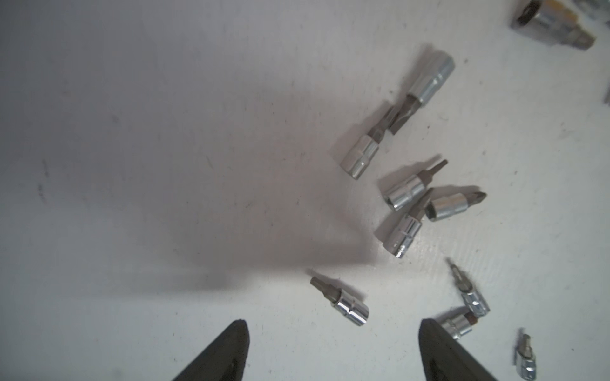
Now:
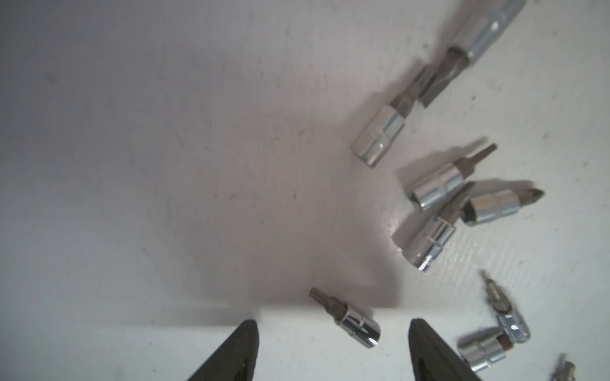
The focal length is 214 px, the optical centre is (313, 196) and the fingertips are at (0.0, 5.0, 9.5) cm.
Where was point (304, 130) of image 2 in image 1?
[305, 153]
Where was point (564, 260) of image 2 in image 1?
[510, 247]
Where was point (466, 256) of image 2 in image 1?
[434, 247]
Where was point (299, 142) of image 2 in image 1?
[301, 161]
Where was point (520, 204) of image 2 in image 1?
[468, 204]
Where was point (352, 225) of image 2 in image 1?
[343, 225]
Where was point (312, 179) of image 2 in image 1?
[311, 189]
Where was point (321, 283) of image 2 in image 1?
[319, 272]
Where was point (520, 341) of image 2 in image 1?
[481, 315]
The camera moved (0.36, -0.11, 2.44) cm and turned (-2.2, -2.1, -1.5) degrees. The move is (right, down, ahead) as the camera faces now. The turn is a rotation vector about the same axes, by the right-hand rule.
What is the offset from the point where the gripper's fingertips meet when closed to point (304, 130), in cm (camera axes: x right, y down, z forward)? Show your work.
Match in image 1: (305, 153)
Lens distortion: small
With the camera's turn undone = (305, 153) rotated by (2.2, 2.1, 1.5) degrees = (314, 144)
Disparity in y = 144 − 130 = 14 px
Pixels from centre = 144 − 196 = -52 px
Depth = (focal length × move down − pixels from centre × move ahead) / disparity = (214 × (-0.11) − (-52) × 2.44) / 14 = (-23.54 − (-126.88)) / 14 = 103.34 / 14 = 7.4 cm
Right of the camera ≈ -0.3 cm
Down from the camera ≈ -2.1 cm
Offset = (right, down, depth) − fingertips = (-0.3, -2.1, 7.4) − (0.0, 5.0, 9.5) = (-0.3, -7.1, -2.1) cm
If I closed now, would that point be between the fingertips? no
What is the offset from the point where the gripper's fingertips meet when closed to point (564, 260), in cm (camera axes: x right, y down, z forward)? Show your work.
Match in image 1: (510, 247)
Lens distortion: small
With the camera's turn undone = (510, 247) rotated by (2.2, 2.1, 1.5) degrees = (522, 245)
Disparity in x = 522 − 564 = -42 px
Pixels from centre = 522 − 313 = 209 px
Depth = (focal length × move right − pixels from centre × move ahead) / disparity = (214 × 0.36 − 209 × 2.44) / (-42) = (77.04 − 509.96) / (-42) = -432.92 / (-42) = 10.3 cm
Right of the camera ≈ 12.1 cm
Down from the camera ≈ 2.9 cm
Offset = (right, down, depth) − fingertips = (12.1, 2.9, 10.3) − (0.0, 5.0, 9.5) = (12.1, -2.1, 0.8) cm
If I closed now, would that point be between the fingertips? no
